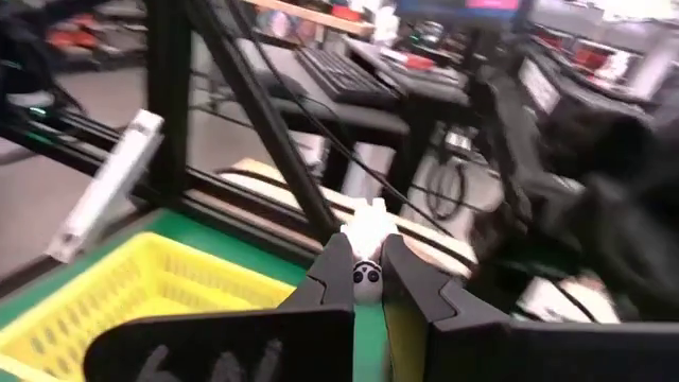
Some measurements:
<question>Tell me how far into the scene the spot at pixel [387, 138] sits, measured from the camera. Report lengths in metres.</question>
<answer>I'd estimate 0.642 m.</answer>
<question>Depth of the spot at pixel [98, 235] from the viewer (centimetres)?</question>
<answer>Approximately 30.0 cm.</answer>
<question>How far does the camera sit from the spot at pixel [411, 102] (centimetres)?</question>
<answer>The depth is 63.6 cm.</answer>
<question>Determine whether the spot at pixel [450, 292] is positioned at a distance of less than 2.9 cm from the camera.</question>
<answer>no</answer>
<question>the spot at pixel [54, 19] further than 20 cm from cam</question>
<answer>yes</answer>
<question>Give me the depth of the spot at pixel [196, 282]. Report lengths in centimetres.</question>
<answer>The depth is 25.2 cm.</answer>
